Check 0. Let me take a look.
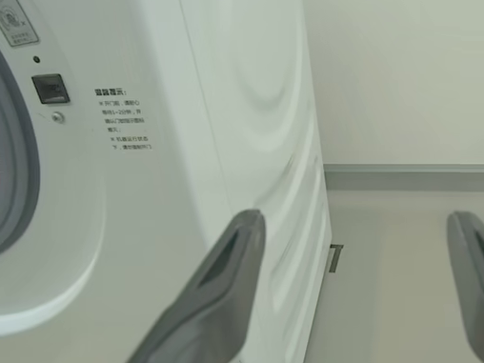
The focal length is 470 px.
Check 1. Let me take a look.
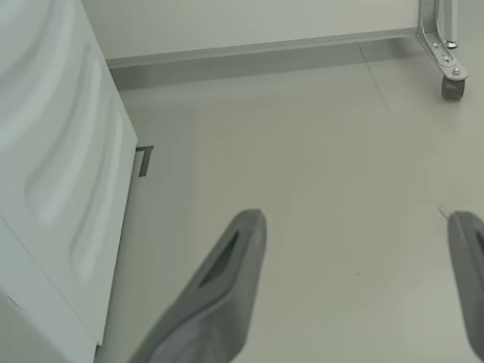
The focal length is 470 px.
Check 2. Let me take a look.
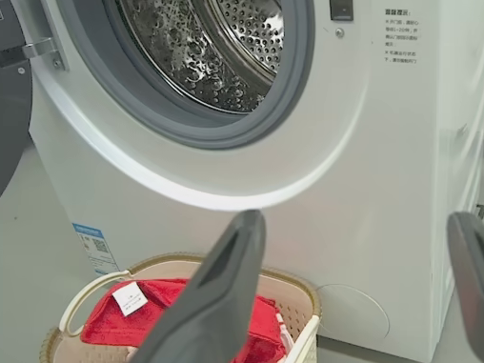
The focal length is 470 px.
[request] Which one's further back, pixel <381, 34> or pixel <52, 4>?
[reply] Pixel <52, 4>.
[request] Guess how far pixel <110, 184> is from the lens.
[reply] 67.9cm.
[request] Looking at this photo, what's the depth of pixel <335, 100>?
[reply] 45.4cm.
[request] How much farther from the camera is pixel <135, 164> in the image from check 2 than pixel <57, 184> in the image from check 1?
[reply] 13.2cm.
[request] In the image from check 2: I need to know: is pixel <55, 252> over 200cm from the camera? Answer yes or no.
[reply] No.
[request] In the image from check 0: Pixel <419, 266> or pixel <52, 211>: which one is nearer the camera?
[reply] Pixel <52, 211>.
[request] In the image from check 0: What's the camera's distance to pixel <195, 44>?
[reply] 35.6cm.
